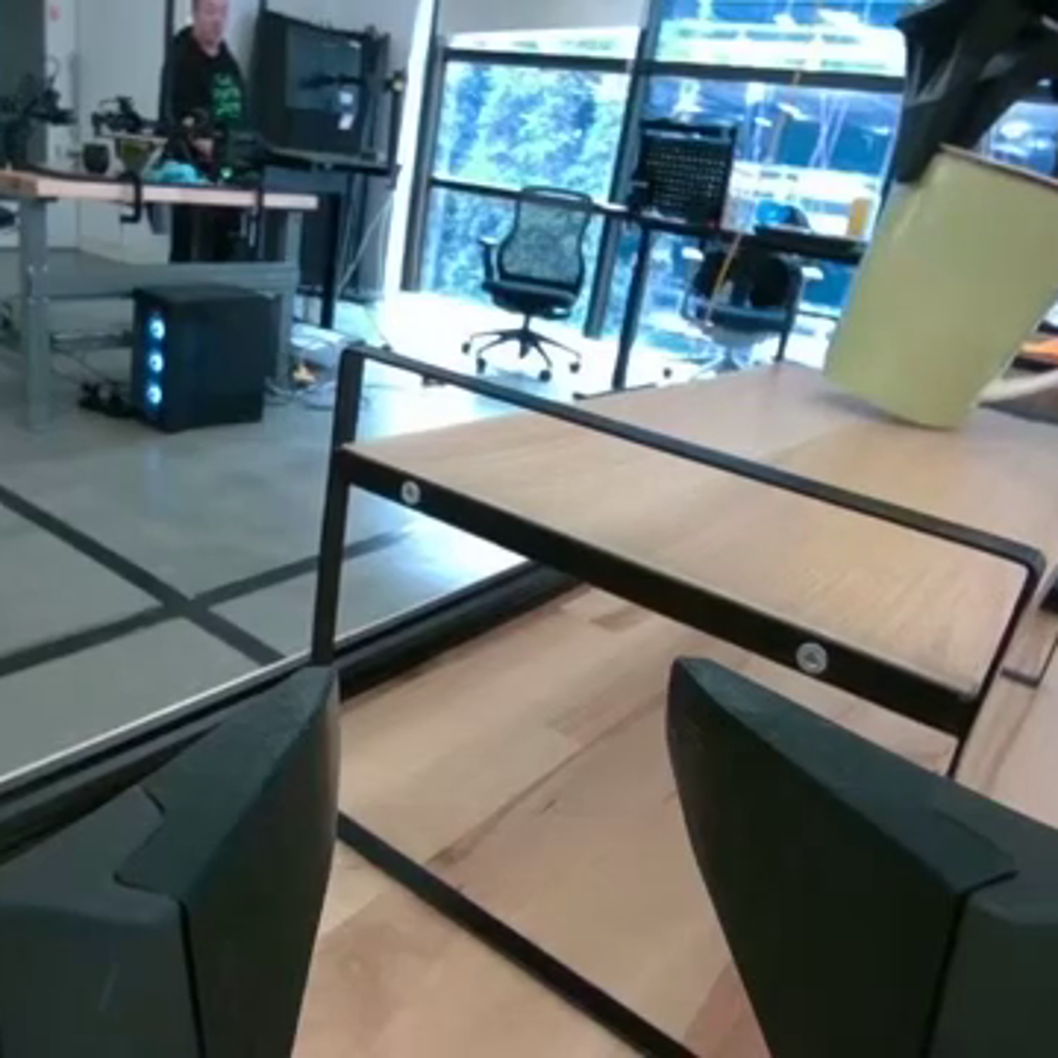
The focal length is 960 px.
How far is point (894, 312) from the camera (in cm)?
44.7
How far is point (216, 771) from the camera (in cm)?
7.7
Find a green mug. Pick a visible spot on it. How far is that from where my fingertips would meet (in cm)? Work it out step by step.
Where the fingertips would meet: at (500, 704), depth ≈ 11.0 cm
Green mug: at (985, 239), depth ≈ 41.9 cm
Ahead = object depth - fingertip depth = 41.9 - 11.0 = 30.9 cm
Right of the fingertips ≈ 24.5 cm
Down from the fingertips ≈ -15.2 cm
Total distance = sqrt(ahead^2 + right^2 + down^2) = sqrt(30.9^2 + 24.5^2 + (-15.2)^2) = 42.3 cm
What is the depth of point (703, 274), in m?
4.434
